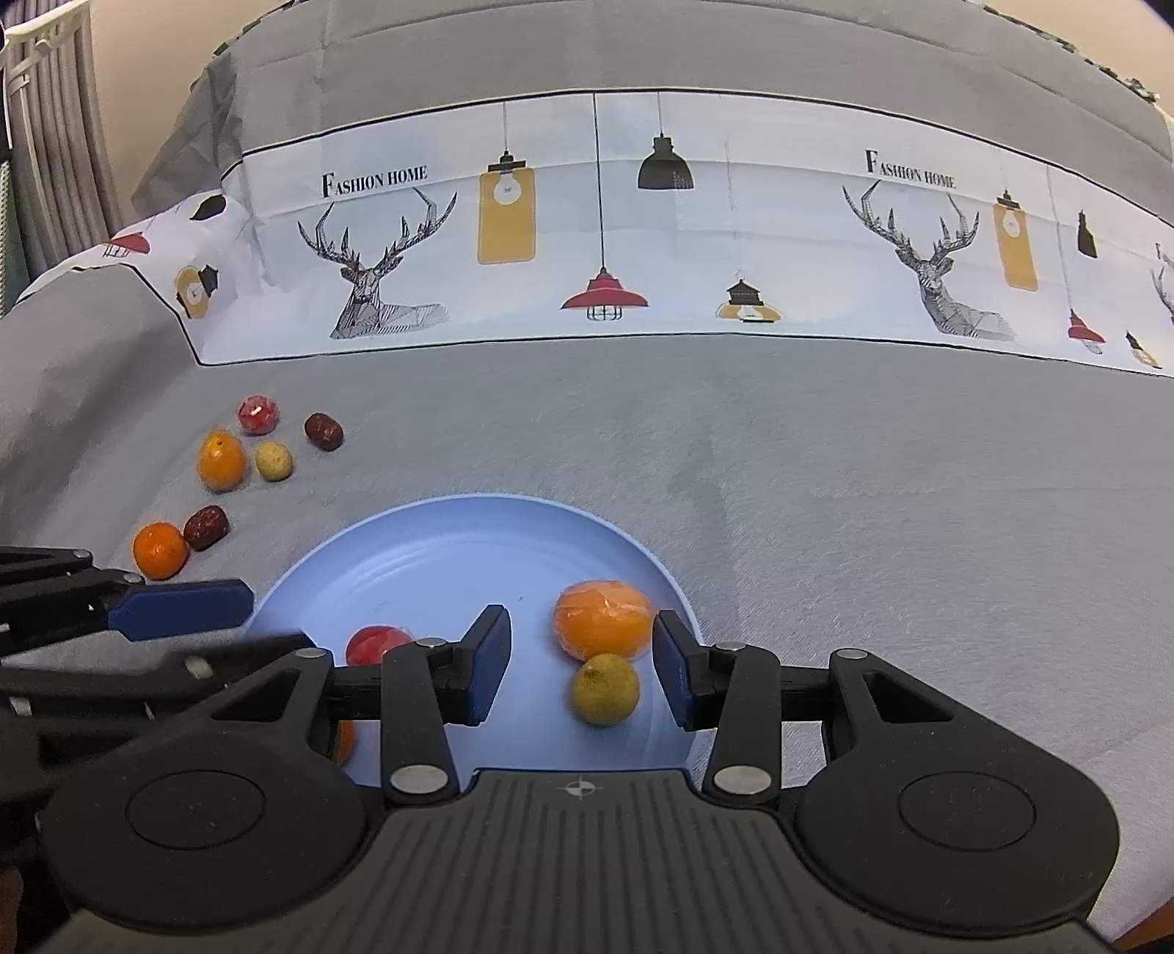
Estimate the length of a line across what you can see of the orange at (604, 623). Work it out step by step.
True size ≈ 2.9 cm
Opposite edges: (604, 580), (604, 652)
Size in the image = 652 − 580 = 72 px
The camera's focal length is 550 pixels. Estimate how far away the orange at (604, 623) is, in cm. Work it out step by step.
Depth = focal length × true size ÷ size in the image = 550 × 2.9 ÷ 72 = 22.2 cm
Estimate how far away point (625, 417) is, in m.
0.366
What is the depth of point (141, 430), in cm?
38.0
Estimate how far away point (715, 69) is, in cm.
45.1
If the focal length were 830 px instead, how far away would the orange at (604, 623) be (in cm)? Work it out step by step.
Depth = focal length × true size ÷ size in the image = 830 × 2.9 ÷ 72 = 33.4 cm
